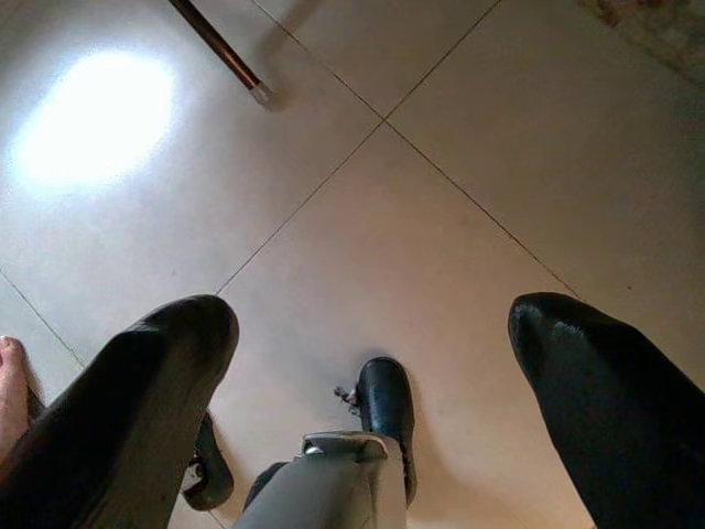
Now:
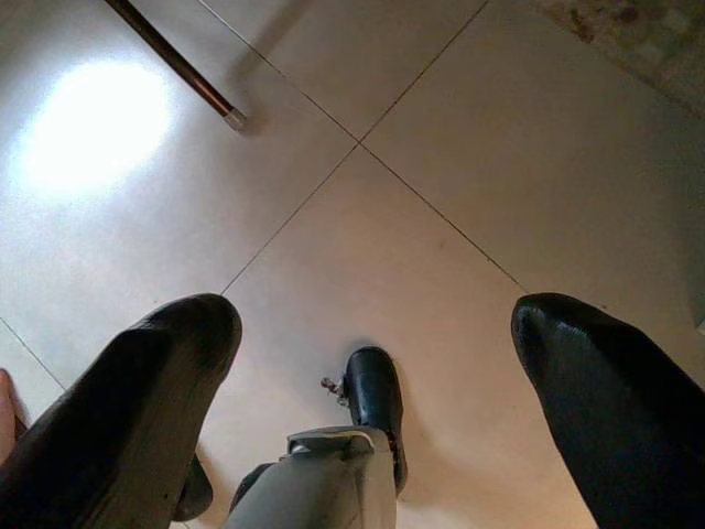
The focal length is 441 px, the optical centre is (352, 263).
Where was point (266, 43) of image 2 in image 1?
[293, 19]
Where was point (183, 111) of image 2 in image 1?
[208, 85]
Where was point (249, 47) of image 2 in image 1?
[276, 23]
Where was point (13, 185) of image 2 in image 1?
[33, 155]
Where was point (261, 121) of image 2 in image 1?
[286, 97]
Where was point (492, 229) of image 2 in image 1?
[515, 208]
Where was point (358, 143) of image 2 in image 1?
[383, 121]
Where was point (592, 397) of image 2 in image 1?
on the gripper
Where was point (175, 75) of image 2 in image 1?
[201, 49]
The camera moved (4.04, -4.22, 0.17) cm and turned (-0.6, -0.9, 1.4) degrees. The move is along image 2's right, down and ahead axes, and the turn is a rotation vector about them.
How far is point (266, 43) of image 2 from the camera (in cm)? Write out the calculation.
Match in image 1: (293, 19)
Lens distortion: small
Without the rotation = (293, 19) rotated by (0.6, 0.9, -1.4) degrees = (294, 15)
Shift in x = 294 - 266 = 28 px
Pixels from centre = 294 - 352 = -58 px
Depth = (focal length × move right - pixels from centre × move ahead) / shift = (441 × 4.04 - (-58) × 0.17) / 28 = (1781.64 - (-9.86)) / 28 = 1791.5 / 28 = 64.0 cm
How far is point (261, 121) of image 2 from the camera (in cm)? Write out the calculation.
Match in image 1: (286, 97)
Lens distortion: small
Without the rotation = (286, 97) rotated by (0.6, 0.9, -1.4) degrees = (289, 94)
Shift in x = 289 - 261 = 28 px
Pixels from centre = 289 - 352 = -63 px
Depth = (focal length × move right - pixels from centre × move ahead) / shift = (441 × 4.04 - (-63) × 0.17) / 28 = (1781.64 - (-10.71)) / 28 = 1792.35 / 28 = 64.0 cm
